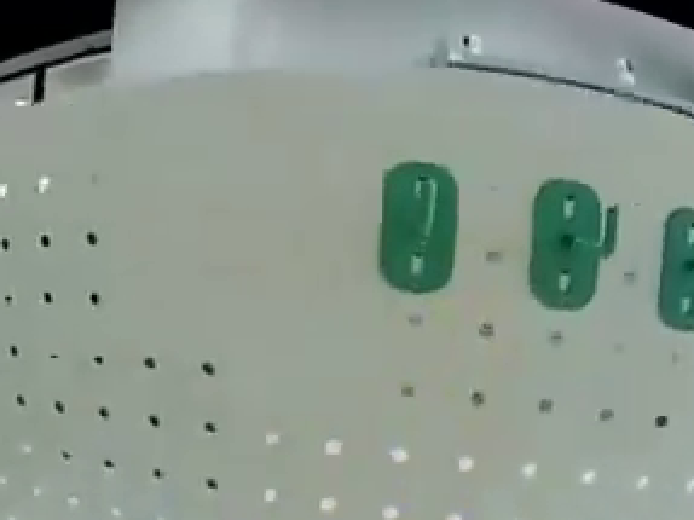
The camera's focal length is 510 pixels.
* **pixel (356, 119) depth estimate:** 0.176 m
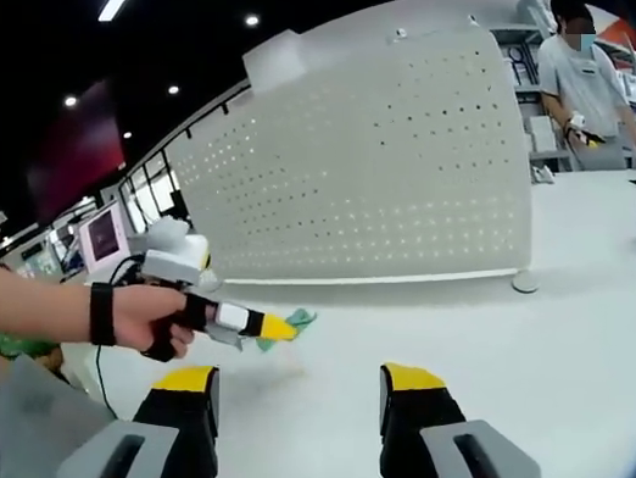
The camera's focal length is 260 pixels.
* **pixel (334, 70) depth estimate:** 0.331 m
